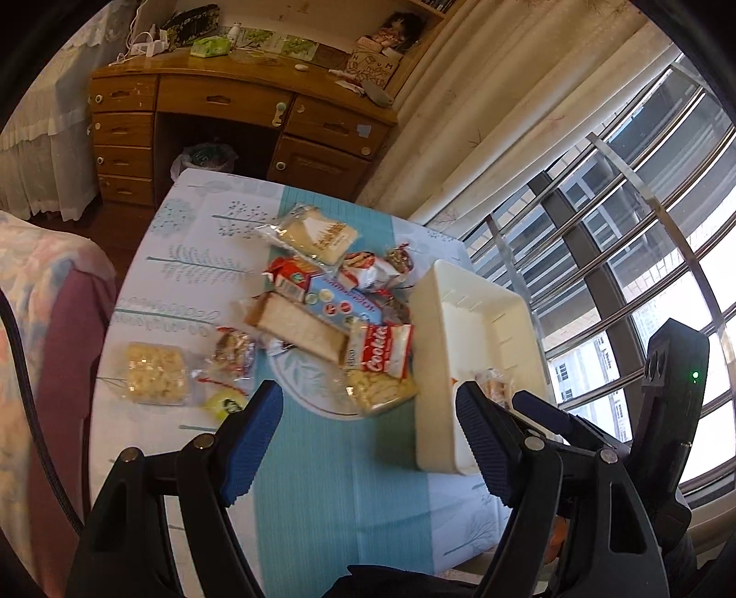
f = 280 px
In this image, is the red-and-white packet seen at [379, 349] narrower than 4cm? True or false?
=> False.
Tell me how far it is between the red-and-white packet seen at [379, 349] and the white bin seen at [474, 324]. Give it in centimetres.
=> About 26.8cm apart.
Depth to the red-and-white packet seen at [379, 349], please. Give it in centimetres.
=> 34.1cm from the camera.
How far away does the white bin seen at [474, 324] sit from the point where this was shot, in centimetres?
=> Depth: 52.4cm.
